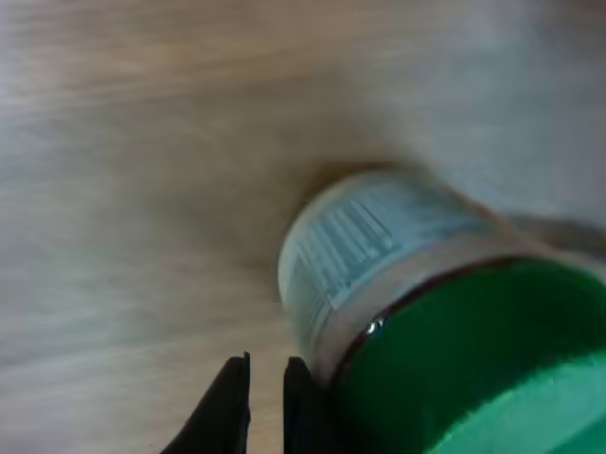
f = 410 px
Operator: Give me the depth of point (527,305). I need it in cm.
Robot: 7.2 cm.
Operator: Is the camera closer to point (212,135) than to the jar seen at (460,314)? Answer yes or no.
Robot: No.
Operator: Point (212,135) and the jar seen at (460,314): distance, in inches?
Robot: 3.1 in.
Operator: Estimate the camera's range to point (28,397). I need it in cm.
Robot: 13.9 cm.
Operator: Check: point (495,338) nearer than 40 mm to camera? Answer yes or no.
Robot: No.
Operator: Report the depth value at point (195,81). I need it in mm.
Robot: 109 mm.
